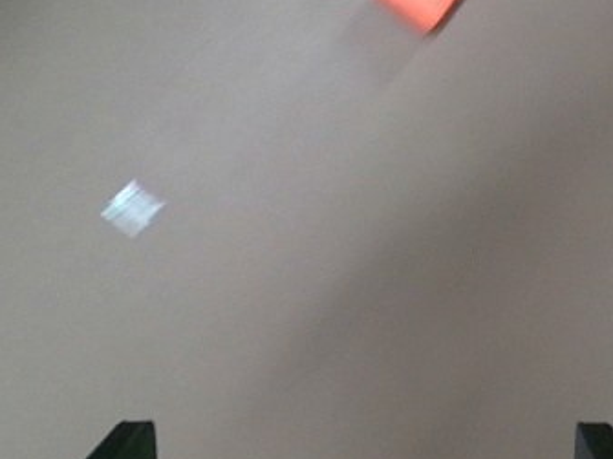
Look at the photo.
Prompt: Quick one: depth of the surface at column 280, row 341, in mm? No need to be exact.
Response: roughly 546 millimetres

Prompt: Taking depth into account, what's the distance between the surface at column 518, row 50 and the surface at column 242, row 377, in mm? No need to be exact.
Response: roughly 319 millimetres

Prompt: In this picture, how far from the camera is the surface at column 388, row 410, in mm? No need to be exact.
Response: roughly 551 millimetres

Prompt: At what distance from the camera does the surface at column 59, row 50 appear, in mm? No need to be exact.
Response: roughly 519 millimetres

